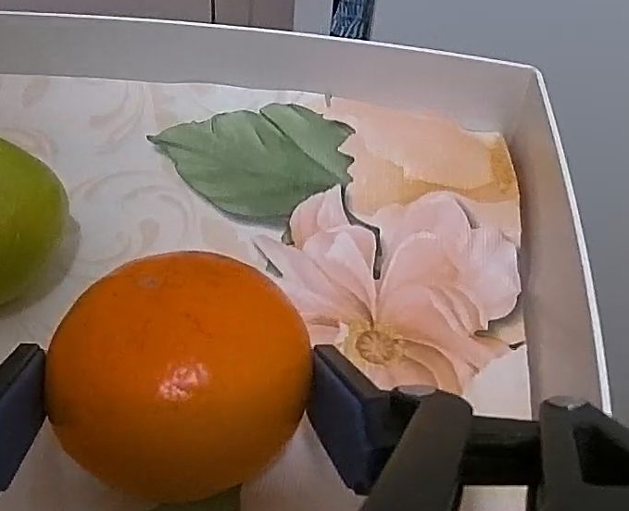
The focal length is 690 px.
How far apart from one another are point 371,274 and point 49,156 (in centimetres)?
11.9

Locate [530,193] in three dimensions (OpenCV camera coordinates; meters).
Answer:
(0.072, -0.019, 0.221)

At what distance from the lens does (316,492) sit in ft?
0.546

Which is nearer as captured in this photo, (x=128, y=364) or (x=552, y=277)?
(x=128, y=364)

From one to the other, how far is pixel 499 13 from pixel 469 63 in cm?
8.5

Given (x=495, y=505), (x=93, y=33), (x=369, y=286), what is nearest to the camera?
(x=495, y=505)

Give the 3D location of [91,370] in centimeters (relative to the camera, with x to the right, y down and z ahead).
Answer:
(-3.9, 2.1, 11.7)

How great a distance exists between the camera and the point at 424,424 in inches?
3.65

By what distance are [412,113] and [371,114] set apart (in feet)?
0.051

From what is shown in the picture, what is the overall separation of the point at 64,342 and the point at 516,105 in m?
0.180

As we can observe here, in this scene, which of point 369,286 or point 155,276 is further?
point 369,286

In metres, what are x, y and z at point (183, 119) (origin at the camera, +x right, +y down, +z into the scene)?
(-0.046, -0.049, 0.241)

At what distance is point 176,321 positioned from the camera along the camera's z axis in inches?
4.75

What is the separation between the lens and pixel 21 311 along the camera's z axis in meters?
0.190

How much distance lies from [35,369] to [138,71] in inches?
6.05

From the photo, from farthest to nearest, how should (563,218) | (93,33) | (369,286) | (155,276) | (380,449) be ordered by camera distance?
1. (93,33)
2. (369,286)
3. (563,218)
4. (155,276)
5. (380,449)

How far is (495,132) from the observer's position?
0.245 meters

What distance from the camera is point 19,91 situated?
245 millimetres

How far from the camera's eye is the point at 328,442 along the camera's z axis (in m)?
0.120

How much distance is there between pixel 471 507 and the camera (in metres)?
0.158

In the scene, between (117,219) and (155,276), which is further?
(117,219)

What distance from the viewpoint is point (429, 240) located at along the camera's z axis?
220 mm

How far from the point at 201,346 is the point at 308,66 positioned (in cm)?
14.5
